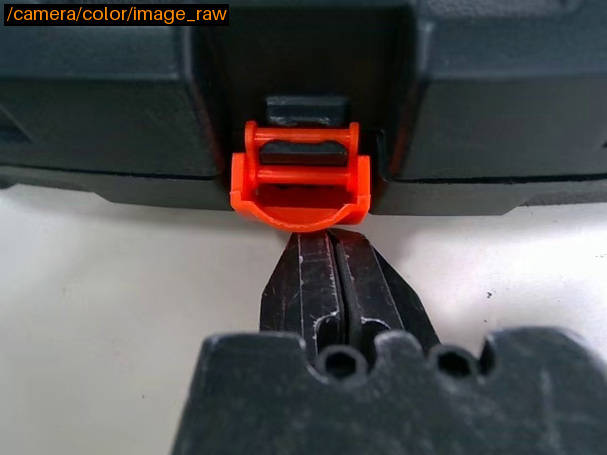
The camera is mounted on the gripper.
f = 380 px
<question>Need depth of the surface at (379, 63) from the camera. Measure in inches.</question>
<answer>Approximately 2.4 in.</answer>
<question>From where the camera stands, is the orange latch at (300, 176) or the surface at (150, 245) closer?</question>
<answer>The orange latch at (300, 176) is closest.</answer>
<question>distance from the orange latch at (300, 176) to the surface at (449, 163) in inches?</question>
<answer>It's about 1.1 in.</answer>
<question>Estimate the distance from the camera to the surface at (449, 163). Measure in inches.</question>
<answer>2.7 in, roughly.</answer>
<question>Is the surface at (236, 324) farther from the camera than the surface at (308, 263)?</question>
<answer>yes</answer>
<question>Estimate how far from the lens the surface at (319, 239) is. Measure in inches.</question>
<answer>3.2 in, roughly.</answer>
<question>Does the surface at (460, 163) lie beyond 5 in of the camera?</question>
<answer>no</answer>
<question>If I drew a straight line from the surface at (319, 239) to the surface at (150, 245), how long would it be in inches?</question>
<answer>Straight line: 2.1 in.</answer>
